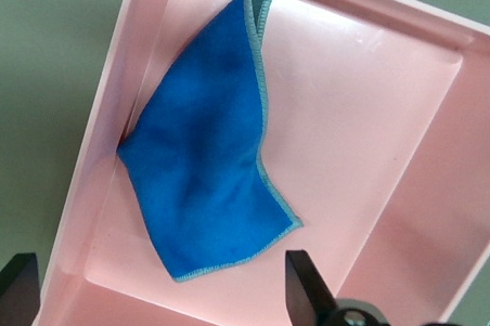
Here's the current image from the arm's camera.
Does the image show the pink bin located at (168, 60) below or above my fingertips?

above

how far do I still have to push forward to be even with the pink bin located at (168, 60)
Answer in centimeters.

17

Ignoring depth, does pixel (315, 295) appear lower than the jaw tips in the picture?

yes

